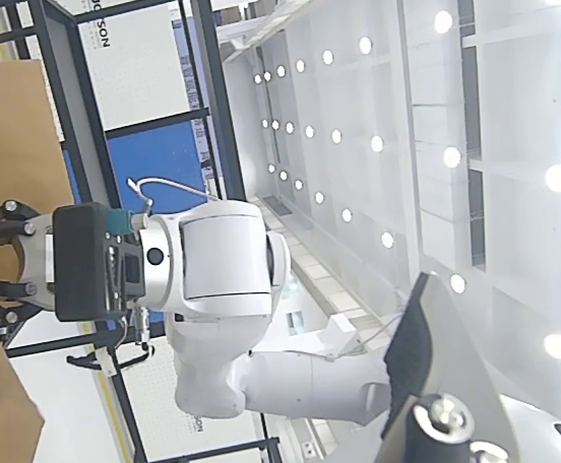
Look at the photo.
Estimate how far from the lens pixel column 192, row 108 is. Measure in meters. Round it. Pixel column 192, row 108 sits about 3.06m away.
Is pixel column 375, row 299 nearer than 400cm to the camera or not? no
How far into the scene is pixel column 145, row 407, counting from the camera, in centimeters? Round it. Somewhere near 342cm.
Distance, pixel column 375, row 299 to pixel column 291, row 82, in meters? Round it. ~3.48m
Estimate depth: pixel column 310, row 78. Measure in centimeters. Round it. Approximately 771cm.
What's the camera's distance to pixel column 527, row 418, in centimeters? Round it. It's 48cm away.
